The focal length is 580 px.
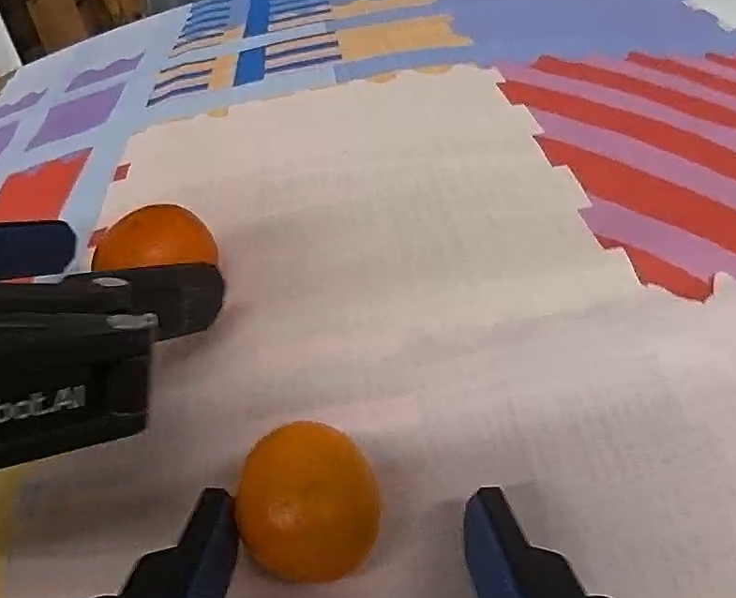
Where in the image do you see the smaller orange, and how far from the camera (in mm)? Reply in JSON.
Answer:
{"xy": [309, 499], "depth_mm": 104}

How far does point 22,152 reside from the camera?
30.5cm

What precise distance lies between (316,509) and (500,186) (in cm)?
14.1

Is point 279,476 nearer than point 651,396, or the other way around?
point 279,476

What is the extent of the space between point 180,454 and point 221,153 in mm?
151

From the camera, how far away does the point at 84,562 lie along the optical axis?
0.408 ft

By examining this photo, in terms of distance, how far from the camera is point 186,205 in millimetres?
225

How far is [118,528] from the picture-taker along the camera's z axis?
0.429 ft

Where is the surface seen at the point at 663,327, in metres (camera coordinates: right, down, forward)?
(0.085, 0.007, 0.151)

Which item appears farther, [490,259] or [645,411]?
[490,259]

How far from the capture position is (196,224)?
168 mm

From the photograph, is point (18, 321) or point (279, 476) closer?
point (18, 321)

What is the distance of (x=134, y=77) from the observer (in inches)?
13.79

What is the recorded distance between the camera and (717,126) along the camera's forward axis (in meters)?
0.22

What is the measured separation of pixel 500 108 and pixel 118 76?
270mm

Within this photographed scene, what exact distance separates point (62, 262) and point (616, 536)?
186 millimetres

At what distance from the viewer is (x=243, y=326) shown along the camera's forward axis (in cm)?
17.3

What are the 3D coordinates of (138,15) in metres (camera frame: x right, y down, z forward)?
(-0.485, -0.621, 1.071)
